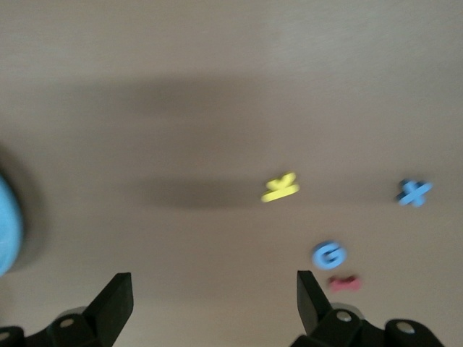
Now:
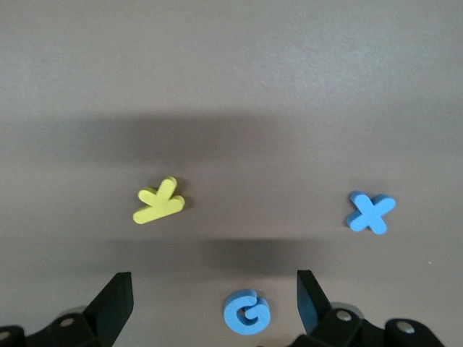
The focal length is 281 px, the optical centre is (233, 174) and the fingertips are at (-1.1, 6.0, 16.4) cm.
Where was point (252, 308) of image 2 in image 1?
[333, 252]
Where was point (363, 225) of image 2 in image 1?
[407, 201]
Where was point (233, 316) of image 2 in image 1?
[317, 259]
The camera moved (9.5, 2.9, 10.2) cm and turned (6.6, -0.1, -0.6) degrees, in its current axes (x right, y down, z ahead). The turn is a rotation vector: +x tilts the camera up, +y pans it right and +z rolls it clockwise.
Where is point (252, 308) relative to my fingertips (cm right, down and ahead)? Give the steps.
In image 1: (333, 252)
Lens distortion: small
Without the rotation = (333, 252) rotated by (-6.6, 0.1, 0.6) degrees = (337, 289)
Shift in x = 337 − 252 = 85 px
Pixels from centre = 337 − 233 = 104 px
Depth = (focal length × move right − pixels from centre × move ahead) ÷ shift = (281 × 9.5 − 104 × 10.2) ÷ 85 = (2669.5 − 1060.8) ÷ 85 = 1608.7 ÷ 85 = 18.9 cm
Right of the camera = (x − centre x) × depth ÷ focal length = (252 − 233) × 18.9 ÷ 281 = 1.3 cm
Down from the camera = (y − centre y) × depth ÷ focal length = (308 − 174) × 18.9 ÷ 281 = 9.0 cm
Offset = (right, down, depth) − fingertips = (1.3, 9.0, 18.9) − (-1.1, 6.0, 16.4) = (2.4, 3.0, 2.5) cm
Between the fingers? no
